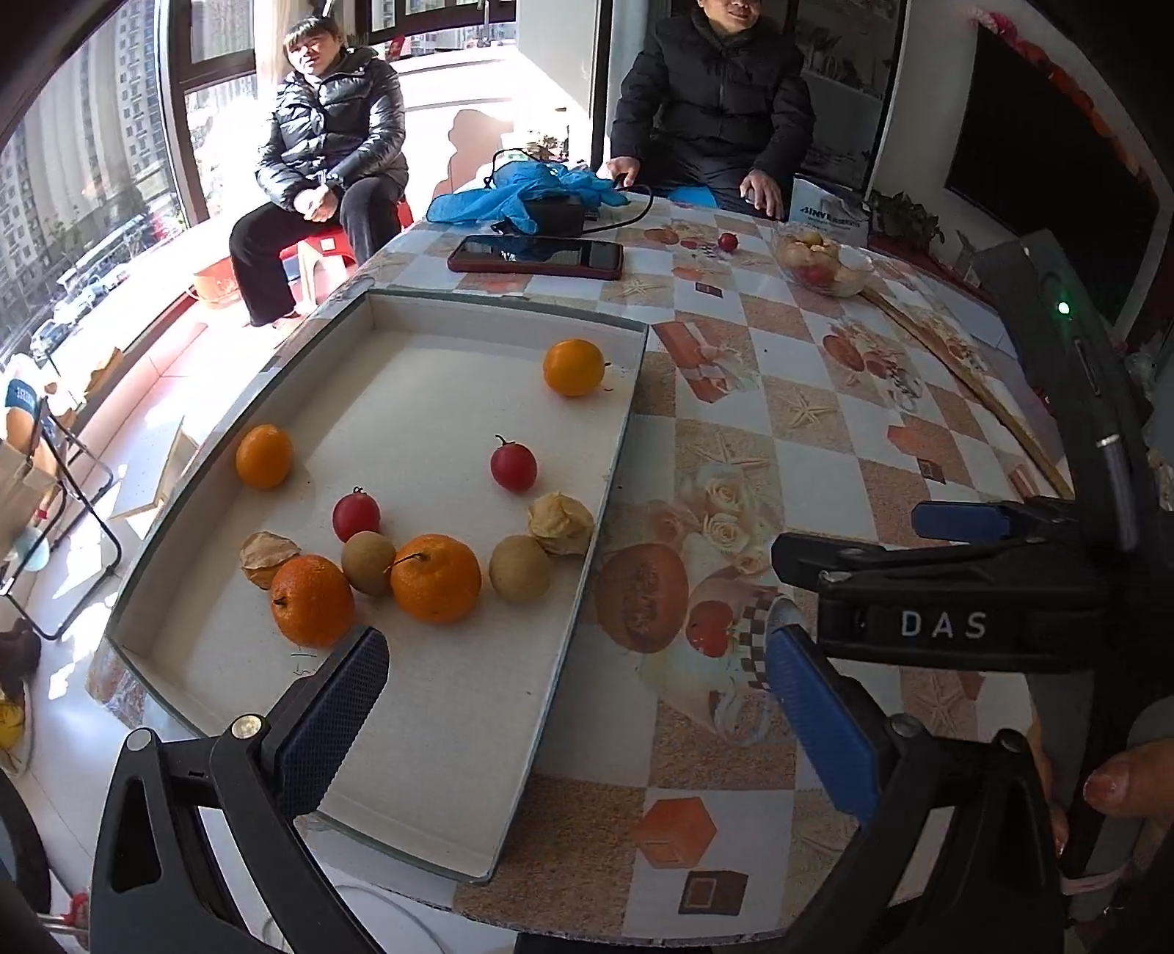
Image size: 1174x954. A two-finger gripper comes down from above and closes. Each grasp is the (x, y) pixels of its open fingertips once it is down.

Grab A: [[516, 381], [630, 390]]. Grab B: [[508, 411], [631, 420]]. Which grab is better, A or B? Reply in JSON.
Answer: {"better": "A", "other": "misses"}

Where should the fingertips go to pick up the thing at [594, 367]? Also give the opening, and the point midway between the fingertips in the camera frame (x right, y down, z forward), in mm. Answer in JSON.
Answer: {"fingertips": [[510, 385], [634, 379]], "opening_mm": 74, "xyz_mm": [-2, -70, 260]}

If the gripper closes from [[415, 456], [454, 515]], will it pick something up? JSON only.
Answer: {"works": false, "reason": "misses"}

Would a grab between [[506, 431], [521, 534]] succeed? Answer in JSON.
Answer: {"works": true}

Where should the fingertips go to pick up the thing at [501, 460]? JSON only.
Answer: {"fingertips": [[472, 481], [558, 475]]}

